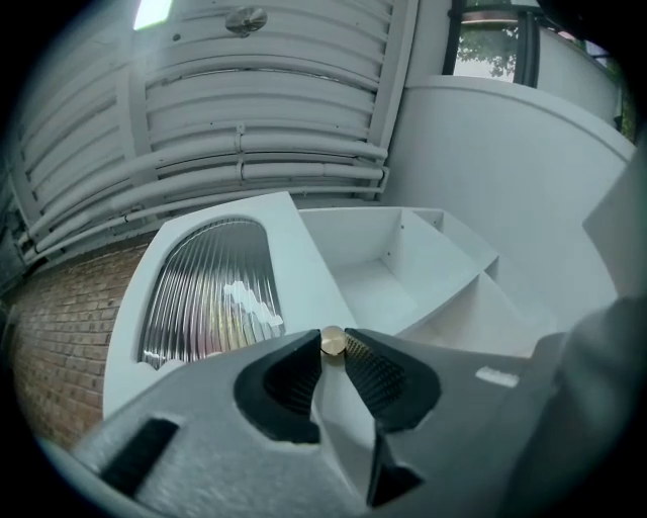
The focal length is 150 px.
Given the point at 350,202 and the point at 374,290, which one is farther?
the point at 350,202

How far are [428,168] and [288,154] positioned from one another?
3.373 ft

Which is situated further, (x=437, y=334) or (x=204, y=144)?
(x=204, y=144)

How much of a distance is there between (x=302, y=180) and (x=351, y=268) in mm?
679

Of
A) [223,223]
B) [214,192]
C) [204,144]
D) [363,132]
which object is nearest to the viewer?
[223,223]

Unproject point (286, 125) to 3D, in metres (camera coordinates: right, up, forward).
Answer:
(-0.281, 0.959, 0.893)

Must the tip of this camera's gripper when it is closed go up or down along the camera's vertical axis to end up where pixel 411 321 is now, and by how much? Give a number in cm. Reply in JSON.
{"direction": "down", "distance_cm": 3.6}

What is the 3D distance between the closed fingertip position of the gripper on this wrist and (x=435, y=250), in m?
0.459

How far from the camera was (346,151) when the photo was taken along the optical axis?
0.830 metres

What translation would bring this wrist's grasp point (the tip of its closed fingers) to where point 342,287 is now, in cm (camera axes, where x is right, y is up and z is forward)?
(5.0, -5.1, 39.7)

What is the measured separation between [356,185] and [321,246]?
83.9cm

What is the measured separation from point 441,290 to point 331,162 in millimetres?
1258

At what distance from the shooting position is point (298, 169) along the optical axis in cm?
80.7

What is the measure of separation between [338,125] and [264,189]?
83.3 cm

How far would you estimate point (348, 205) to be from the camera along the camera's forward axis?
1.181 metres

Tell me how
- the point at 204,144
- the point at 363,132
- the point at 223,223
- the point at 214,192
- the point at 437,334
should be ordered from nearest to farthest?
the point at 223,223, the point at 437,334, the point at 204,144, the point at 214,192, the point at 363,132

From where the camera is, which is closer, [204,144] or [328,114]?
[204,144]

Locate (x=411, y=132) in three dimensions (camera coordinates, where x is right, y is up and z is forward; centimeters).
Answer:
(66.1, 95.4, 87.3)

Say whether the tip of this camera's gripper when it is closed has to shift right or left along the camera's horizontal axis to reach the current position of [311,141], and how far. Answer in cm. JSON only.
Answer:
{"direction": "left", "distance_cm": 8.1}

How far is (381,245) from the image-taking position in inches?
22.65

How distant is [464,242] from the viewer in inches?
20.57

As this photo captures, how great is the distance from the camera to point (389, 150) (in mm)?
1121

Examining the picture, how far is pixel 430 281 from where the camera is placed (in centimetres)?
44.5

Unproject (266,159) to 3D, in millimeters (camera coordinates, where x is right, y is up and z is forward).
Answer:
(-436, 726, 978)

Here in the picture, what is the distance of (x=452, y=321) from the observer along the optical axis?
0.361 metres

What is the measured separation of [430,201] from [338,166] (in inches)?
27.12

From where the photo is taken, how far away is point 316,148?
0.764m
